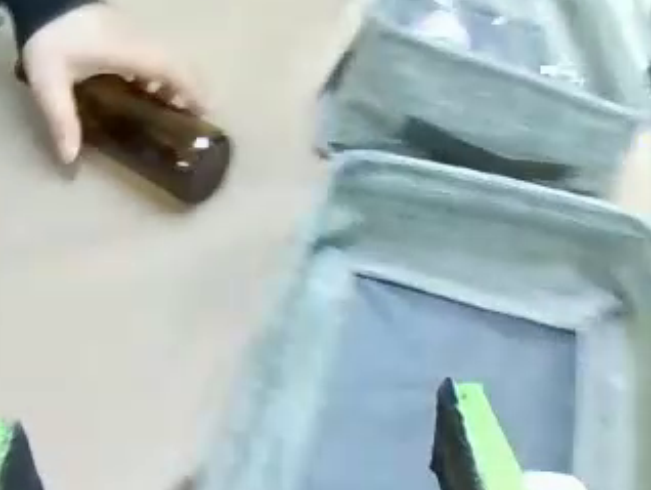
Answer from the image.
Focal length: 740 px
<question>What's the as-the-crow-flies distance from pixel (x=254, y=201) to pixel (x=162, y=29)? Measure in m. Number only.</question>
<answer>0.220</answer>
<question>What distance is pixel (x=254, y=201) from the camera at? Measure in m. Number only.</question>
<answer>0.508</answer>
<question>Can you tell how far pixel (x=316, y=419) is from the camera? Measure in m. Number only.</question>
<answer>0.403</answer>
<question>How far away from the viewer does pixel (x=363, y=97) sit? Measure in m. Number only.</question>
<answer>0.496</answer>
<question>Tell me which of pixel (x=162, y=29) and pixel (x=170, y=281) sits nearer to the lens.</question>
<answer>pixel (x=170, y=281)</answer>
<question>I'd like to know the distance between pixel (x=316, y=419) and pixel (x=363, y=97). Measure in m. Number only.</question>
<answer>0.218</answer>
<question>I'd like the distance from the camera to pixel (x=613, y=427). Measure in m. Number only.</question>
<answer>0.421</answer>
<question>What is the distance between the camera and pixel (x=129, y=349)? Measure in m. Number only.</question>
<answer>0.419</answer>
